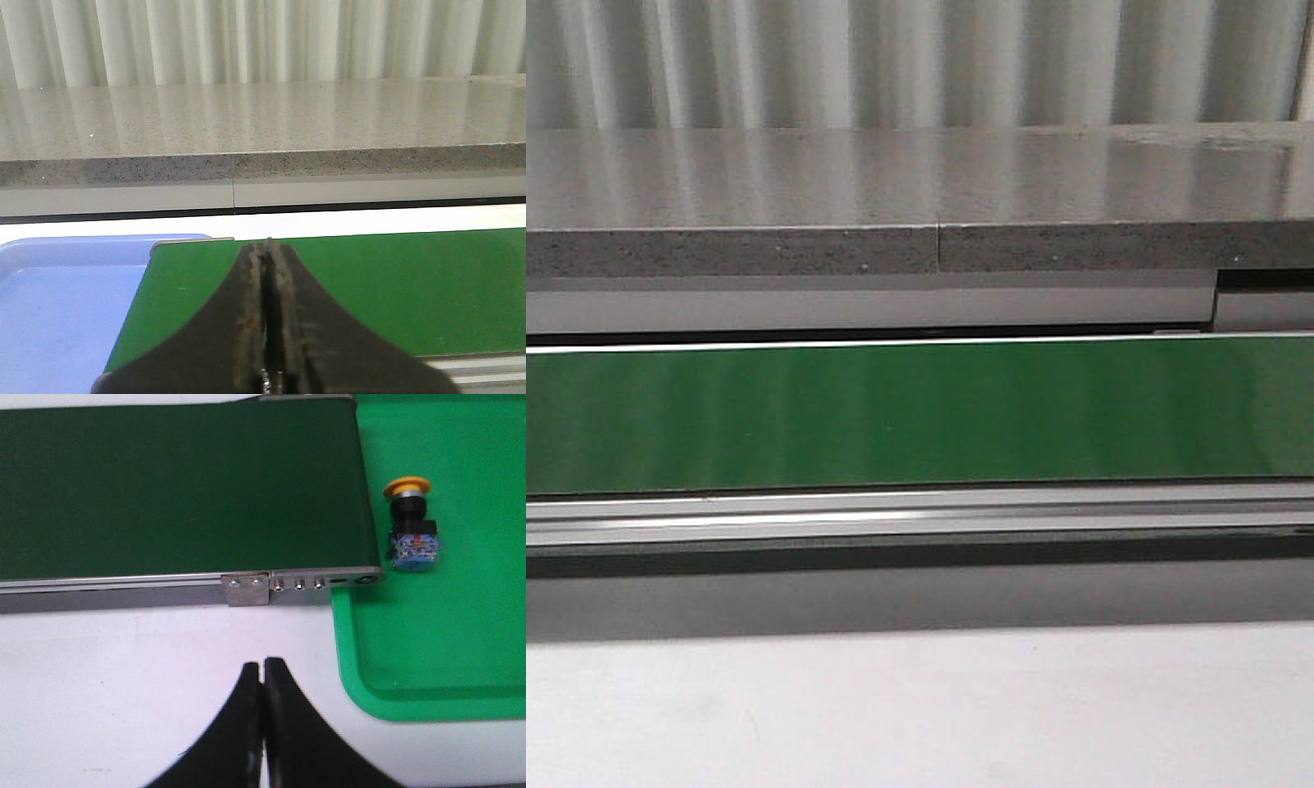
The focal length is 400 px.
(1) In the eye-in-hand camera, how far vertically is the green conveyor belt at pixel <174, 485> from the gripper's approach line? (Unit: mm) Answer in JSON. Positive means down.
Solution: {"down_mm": -33}
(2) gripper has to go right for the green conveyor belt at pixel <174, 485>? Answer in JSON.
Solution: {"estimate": false}
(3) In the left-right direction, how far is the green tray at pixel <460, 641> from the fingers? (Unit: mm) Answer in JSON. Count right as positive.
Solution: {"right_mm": 154}
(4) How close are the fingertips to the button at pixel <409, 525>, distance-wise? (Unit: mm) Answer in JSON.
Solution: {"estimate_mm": 252}
